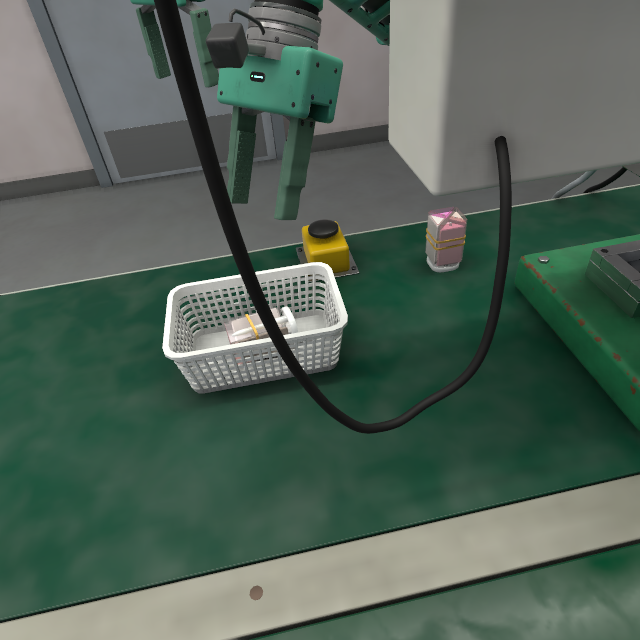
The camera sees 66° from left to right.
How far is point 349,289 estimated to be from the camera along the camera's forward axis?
1.808 feet

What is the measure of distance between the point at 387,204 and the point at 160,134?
124.4cm

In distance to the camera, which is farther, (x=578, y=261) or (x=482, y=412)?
(x=578, y=261)

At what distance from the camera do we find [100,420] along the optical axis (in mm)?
436

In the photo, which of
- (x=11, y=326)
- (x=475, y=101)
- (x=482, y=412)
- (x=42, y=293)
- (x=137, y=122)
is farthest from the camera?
(x=137, y=122)

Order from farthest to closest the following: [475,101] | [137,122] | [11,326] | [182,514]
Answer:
[137,122]
[11,326]
[182,514]
[475,101]

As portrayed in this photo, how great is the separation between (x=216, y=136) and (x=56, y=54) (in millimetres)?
780

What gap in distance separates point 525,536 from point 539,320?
0.754ft

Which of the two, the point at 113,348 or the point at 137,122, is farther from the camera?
the point at 137,122

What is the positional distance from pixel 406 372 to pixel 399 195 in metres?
1.972

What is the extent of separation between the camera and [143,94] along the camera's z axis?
2394 millimetres

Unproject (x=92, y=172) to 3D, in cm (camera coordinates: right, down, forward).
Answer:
(-121.2, -78.5, 260.4)

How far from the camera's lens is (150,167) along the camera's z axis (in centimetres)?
262.0

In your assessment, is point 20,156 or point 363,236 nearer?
point 363,236

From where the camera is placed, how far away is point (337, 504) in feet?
1.174

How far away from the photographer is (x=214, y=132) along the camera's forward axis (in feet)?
8.429

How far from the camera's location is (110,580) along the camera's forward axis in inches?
12.98

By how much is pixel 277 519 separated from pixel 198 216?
211.3 centimetres

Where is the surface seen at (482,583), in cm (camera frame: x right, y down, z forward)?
(10.3, 16.7, 31.0)

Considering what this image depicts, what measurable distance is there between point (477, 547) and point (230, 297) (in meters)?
0.309

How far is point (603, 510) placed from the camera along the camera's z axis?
13.35 inches

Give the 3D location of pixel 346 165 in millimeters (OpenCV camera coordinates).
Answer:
(141, -820, 2595)

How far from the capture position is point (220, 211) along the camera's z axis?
179mm
